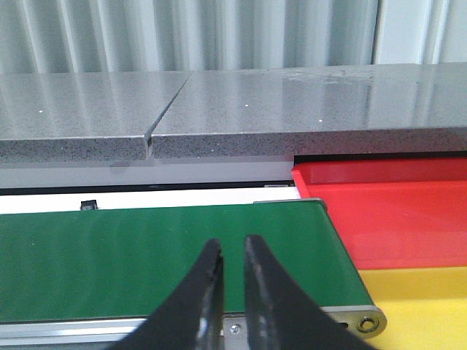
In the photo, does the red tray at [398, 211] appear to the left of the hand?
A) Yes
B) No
B) No
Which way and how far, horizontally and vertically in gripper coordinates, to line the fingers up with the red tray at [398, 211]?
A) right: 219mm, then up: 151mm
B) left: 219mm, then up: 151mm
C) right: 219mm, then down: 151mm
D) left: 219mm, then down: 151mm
C) right: 219mm, then down: 151mm
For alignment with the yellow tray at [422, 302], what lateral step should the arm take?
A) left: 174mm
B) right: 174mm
B) right: 174mm
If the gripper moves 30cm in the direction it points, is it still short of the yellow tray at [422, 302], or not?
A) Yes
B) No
B) No
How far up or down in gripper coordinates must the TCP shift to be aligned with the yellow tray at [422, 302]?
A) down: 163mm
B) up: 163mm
A) down: 163mm
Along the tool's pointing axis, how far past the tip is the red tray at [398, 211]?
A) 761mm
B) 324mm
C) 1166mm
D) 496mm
B) 324mm
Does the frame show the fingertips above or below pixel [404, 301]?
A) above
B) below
A) above
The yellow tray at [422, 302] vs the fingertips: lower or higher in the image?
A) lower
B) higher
A) lower
